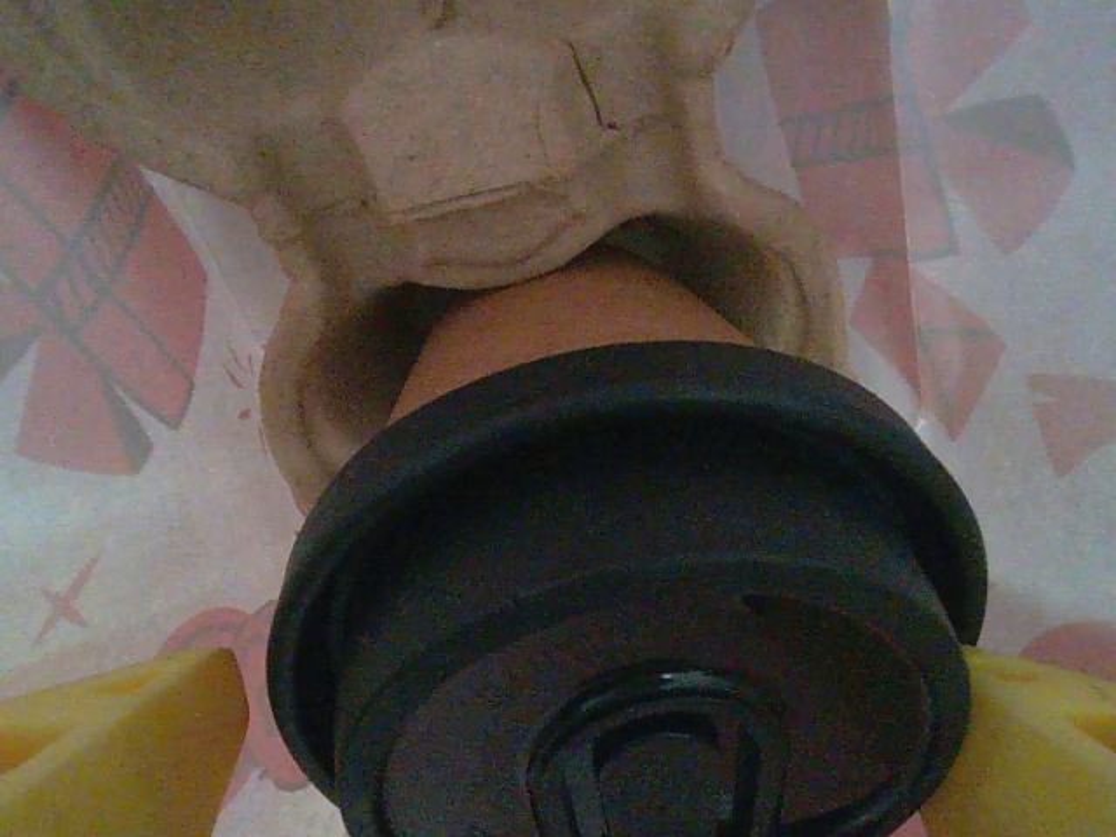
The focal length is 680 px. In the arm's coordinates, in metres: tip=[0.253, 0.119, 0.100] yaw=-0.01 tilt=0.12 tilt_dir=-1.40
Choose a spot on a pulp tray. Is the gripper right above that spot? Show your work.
Pulp tray: at (471, 157)
Spot straight below the gripper: (568, 677)
Error right in the picture ≈ -0.013 m
Error up in the picture ≈ 0.058 m
Picture right, in the arm's axes = (cos(yaw), sin(yaw)) = (cos(-0.01), sin(-0.01)) = (1.000, -0.010)
Picture up, in the arm's axes = (-sin(yaw), cos(yaw)) = (0.010, 1.000)
Move = error right × picture right + error up × picture up = -0.013 × (1.000, -0.010) + 0.058 × (0.010, 1.000) = (-0.012, 0.058) m
Goal = tip + move = (0.253, 0.119) + (-0.012, 0.058) = (0.241, 0.177) m
Distance to move = √((-0.012)² + 0.058²) = 0.059 m
Lined up (within 0.02 m)? 0.059 ≥ 0.02, so no
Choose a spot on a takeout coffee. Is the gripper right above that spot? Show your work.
Takeout coffee: at (647, 576)
Spot straight below the gripper: (568, 677)
Error right in the picture ≈ 0.007 m
Error up in the picture ≈ 0.033 m
Picture right, in the arm's axes = (cos(yaw), sin(yaw)) = (cos(-0.01), sin(-0.01)) = (1.000, -0.010)
Picture up, in the arm's axes = (-sin(yaw), cos(yaw)) = (0.010, 1.000)
Move = error right × picture right + error up × picture up = 0.007 × (1.000, -0.010) + 0.033 × (0.010, 1.000) = (0.007, 0.033) m
Goal = tip + move = (0.253, 0.119) + (0.007, 0.033) = (0.260, 0.152) m
Distance to move = √(0.007² + 0.033²) = 0.034 m
Lined up (within 0.02 m)? 0.034 ≥ 0.02, so no
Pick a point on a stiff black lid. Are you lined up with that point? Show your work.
Stiff black lid: at (523, 471)
Spot straight below the gripper: (568, 677)
Error right in the picture ≈ -0.004 m
Error up in the picture ≈ 0.034 m
Picture right, in the arm's axes = (cos(yaw), sin(yaw)) = (cos(-0.01), sin(-0.01)) = (1.000, -0.010)
Picture up, in the arm's axes = (-sin(yaw), cos(yaw)) = (0.010, 1.000)
Move = error right × picture right + error up × picture up = -0.004 × (1.000, -0.010) + 0.034 × (0.010, 1.000) = (-0.004, 0.034) m
Goal = tip + move = (0.253, 0.119) + (-0.004, 0.034) = (0.249, 0.153) m
Distance to move = √((-0.004)² + 0.034²) = 0.034 m
Lined up (within 0.02 m)? 0.034 ≥ 0.02, so no
